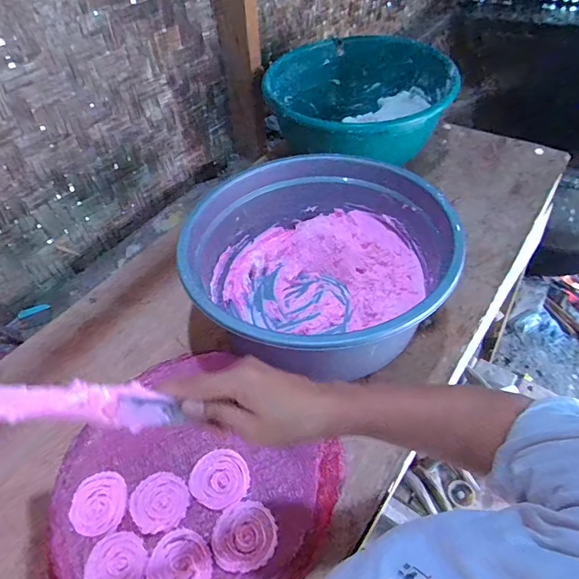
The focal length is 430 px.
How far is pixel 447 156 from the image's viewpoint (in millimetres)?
1008

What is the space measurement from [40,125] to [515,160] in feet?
3.252

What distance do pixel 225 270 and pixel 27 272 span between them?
17.93 inches

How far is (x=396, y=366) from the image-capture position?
670mm

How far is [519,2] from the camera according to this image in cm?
176.3

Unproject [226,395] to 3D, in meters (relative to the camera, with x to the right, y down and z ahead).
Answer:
(-0.050, 0.083, 0.341)

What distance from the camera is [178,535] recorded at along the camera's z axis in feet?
1.744

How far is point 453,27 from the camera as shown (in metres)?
1.917

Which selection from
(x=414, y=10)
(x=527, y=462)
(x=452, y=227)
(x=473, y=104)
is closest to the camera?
(x=527, y=462)

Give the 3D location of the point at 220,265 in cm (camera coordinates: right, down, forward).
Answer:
(-12.2, -4.2, 76.2)

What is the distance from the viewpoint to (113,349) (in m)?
0.744

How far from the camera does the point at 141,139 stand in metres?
1.006

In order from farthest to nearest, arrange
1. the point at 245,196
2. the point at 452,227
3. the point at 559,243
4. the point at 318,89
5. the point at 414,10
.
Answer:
the point at 414,10 → the point at 559,243 → the point at 318,89 → the point at 245,196 → the point at 452,227

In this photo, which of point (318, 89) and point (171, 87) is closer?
point (171, 87)

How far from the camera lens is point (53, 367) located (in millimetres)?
717

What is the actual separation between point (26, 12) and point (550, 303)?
192.7 cm

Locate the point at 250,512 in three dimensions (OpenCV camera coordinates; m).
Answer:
(-0.049, 0.281, 0.545)

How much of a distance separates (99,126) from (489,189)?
0.847 meters

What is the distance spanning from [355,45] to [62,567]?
122.8 cm

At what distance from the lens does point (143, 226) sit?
1.104m

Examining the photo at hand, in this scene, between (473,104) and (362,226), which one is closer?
(362,226)

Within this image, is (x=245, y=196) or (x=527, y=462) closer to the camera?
(x=527, y=462)

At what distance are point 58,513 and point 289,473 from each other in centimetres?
30.2
